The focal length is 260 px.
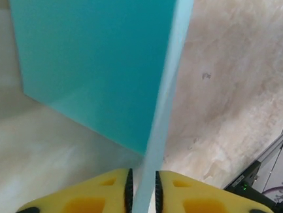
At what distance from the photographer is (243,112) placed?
32.9 centimetres

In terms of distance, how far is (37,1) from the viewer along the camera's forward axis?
0.083m

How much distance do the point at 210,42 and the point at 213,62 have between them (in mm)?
22

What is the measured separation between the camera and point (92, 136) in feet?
0.485

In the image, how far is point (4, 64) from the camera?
0.315ft

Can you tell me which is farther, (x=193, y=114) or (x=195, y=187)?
(x=193, y=114)

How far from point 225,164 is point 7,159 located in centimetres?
31.2

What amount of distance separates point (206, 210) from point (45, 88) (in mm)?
72

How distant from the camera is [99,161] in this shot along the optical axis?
0.162 metres

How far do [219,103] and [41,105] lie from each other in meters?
0.191

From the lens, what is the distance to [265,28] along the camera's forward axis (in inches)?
10.47

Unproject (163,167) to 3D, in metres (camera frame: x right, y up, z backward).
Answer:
(0.019, -0.052, -0.227)

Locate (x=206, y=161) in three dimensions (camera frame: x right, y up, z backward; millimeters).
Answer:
(76, -64, -305)

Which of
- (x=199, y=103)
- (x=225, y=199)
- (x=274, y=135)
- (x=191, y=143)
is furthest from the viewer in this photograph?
(x=274, y=135)

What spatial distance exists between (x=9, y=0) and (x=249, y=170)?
1.609ft

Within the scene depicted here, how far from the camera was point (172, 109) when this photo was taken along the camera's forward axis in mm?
200

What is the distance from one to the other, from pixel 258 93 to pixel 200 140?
0.134m

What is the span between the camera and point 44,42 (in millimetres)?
89

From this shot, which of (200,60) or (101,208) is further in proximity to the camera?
(200,60)

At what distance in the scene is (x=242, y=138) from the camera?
1.226 feet

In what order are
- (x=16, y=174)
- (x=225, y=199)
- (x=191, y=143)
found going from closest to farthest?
(x=225, y=199), (x=16, y=174), (x=191, y=143)

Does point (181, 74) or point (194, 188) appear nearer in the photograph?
point (194, 188)

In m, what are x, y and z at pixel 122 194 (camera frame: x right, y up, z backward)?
(-0.005, -0.025, -0.074)
